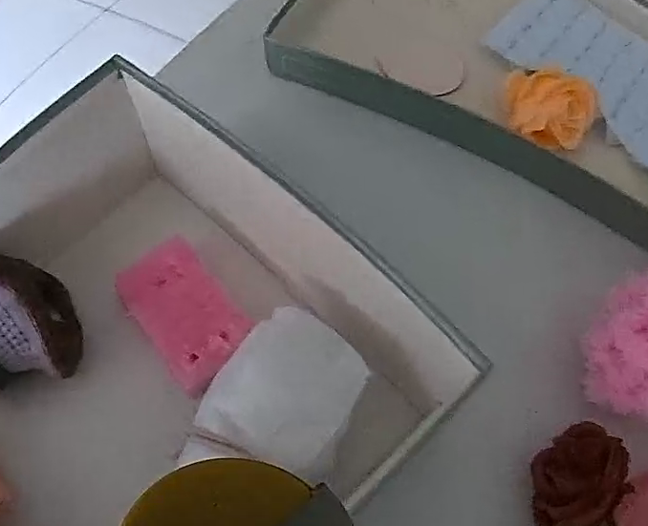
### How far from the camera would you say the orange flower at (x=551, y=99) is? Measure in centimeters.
31.8 centimeters

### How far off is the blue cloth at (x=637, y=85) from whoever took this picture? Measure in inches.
14.3 inches

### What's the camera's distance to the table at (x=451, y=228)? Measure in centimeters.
32.1 centimeters

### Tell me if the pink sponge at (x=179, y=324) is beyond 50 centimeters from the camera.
no

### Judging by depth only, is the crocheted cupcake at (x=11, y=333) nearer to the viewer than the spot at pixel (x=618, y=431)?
yes

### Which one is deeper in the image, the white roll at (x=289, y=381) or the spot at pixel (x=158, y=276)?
the spot at pixel (x=158, y=276)

